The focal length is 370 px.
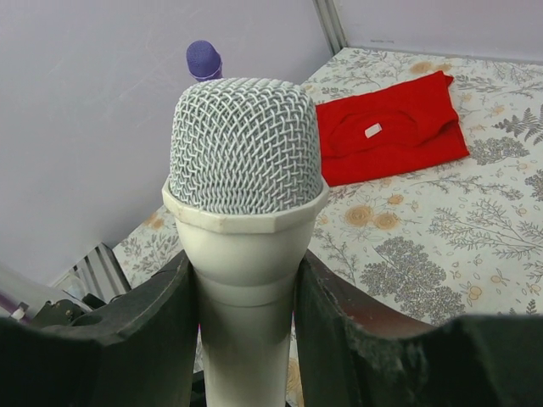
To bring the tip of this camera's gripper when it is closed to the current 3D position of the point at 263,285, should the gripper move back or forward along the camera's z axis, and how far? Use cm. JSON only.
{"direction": "back", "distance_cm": 4.0}

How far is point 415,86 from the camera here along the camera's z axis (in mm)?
632

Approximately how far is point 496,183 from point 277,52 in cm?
54.7

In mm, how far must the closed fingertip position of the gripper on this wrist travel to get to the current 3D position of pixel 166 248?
549

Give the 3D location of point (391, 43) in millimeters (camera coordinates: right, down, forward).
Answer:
(255, -342, 801)

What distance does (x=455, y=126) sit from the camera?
54.9cm

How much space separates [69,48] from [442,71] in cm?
62.6

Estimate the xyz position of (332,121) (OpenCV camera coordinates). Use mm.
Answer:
(105, -144, 655)

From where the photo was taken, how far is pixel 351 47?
0.904 metres

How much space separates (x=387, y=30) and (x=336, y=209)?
0.453 meters

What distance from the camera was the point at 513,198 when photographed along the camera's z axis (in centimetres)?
45.5

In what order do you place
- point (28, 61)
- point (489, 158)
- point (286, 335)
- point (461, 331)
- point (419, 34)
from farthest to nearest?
point (419, 34)
point (28, 61)
point (489, 158)
point (286, 335)
point (461, 331)

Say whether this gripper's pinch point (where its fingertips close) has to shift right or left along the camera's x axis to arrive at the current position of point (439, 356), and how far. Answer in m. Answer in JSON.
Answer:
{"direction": "right", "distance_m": 0.027}

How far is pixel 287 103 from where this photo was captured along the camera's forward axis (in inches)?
3.73

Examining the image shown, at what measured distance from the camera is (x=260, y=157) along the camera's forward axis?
93 millimetres

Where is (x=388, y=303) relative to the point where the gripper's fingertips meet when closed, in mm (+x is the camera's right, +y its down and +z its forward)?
(145, 96, 283)

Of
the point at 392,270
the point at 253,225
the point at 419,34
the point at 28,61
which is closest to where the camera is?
the point at 253,225

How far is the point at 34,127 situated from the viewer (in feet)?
2.015

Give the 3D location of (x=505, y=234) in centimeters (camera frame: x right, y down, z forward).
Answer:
(26.5, 3.5, 43.1)

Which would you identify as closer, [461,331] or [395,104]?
[461,331]

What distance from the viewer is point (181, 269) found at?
111mm

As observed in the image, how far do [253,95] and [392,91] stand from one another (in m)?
0.615

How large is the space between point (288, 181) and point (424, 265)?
0.399 m

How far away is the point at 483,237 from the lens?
438 millimetres

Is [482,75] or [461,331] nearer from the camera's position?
[461,331]

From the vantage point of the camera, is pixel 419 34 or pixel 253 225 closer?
pixel 253 225

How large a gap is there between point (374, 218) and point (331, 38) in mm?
559
